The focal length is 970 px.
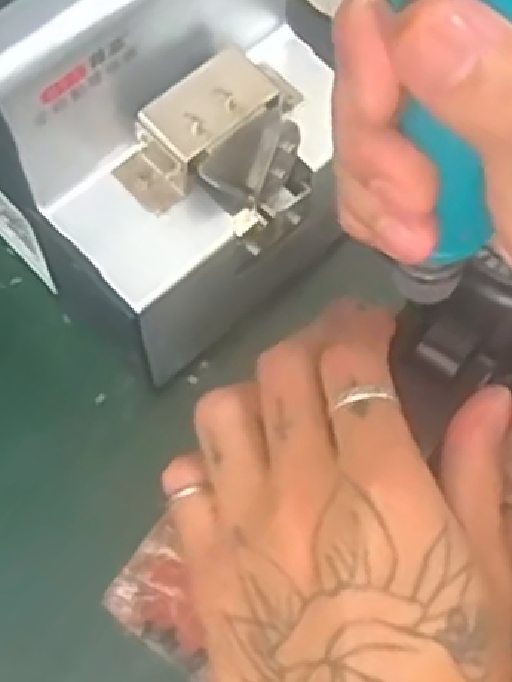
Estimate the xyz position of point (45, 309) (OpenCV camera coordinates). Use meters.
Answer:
(-0.089, -0.014, 0.409)

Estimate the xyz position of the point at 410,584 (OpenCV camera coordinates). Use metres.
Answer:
(0.042, 0.066, 0.268)

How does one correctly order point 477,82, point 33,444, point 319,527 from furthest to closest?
1. point 33,444
2. point 319,527
3. point 477,82

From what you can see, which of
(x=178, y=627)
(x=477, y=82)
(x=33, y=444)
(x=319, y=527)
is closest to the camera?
(x=477, y=82)

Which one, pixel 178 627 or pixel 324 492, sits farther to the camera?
pixel 178 627

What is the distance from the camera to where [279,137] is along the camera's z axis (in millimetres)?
341

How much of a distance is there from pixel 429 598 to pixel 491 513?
1.93 inches

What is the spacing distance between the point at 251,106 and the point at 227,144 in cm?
1.6

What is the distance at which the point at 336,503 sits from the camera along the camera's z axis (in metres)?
0.279

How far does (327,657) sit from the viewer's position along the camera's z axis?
0.883 ft

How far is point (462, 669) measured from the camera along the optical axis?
26.7 cm

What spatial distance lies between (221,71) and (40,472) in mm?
172

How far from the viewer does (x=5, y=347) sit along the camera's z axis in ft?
1.329

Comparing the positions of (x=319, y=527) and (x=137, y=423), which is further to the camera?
(x=137, y=423)

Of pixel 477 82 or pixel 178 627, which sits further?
pixel 178 627

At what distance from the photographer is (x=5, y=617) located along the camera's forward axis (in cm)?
36.1

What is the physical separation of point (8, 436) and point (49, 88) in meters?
0.153

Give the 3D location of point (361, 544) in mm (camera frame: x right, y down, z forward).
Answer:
(29, 56, 270)

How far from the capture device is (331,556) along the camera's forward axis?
27.3 centimetres

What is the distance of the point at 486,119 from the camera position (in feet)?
0.693

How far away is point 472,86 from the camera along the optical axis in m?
0.206

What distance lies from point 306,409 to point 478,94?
0.120m

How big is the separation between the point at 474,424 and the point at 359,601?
0.078 m
